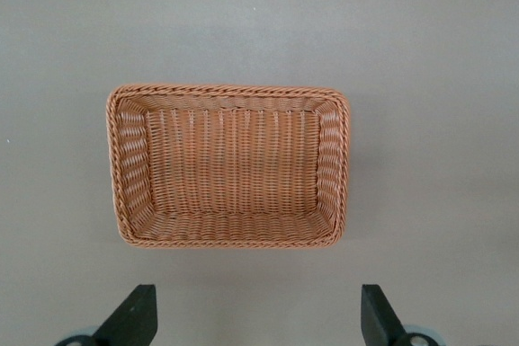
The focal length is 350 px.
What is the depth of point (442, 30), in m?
0.54
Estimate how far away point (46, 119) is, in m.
0.54
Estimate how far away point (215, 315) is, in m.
0.62
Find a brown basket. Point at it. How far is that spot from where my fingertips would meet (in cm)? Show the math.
Where the fingertips would meet: pixel (259, 292), depth ≈ 16.4 cm
Brown basket: pixel (219, 165), depth ≈ 56.4 cm
Forward = object depth − fingertip depth = 56.4 − 16.4 = 40.0 cm
Right of the fingertips ≈ -8.9 cm
Down from the fingertips ≈ -5.3 cm
Straight-line distance = √(forward² + right² + down²) = √(40.0² + (-8.9)² + (-5.3)²) = 41.3 cm
